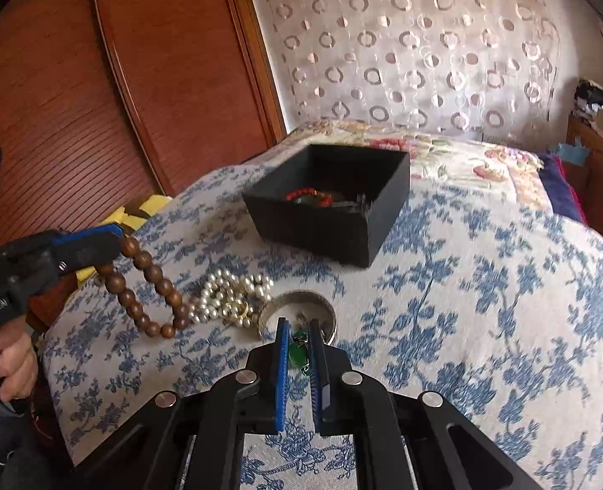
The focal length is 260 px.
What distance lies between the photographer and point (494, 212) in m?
0.229

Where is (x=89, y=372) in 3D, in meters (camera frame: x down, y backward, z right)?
(0.130, -0.180, -0.225)

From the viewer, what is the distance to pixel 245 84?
1.145 m

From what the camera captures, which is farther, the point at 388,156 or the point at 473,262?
the point at 388,156

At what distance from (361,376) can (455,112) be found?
2113 millimetres

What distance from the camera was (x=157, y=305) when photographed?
0.235 metres

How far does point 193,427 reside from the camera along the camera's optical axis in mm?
61

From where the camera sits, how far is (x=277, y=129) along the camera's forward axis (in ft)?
5.045

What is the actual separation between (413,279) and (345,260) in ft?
0.196

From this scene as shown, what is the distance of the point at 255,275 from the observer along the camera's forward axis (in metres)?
0.238

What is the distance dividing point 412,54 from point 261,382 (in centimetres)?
211.5

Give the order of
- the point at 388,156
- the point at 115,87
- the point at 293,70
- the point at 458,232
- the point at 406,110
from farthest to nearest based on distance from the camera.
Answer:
the point at 293,70
the point at 406,110
the point at 115,87
the point at 388,156
the point at 458,232

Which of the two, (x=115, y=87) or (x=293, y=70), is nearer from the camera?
(x=115, y=87)

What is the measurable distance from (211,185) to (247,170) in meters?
0.070

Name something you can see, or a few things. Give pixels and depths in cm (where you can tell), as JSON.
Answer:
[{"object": "black box", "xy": [333, 215], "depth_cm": 19.5}, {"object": "bed", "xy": [489, 316], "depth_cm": 15.1}, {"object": "silver bangle", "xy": [300, 298]}, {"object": "red bead bracelet", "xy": [310, 196]}]

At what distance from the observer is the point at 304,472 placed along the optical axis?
0.106m

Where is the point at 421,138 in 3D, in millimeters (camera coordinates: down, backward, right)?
(-538, -1120, 597)

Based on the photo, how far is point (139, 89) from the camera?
69.0 cm
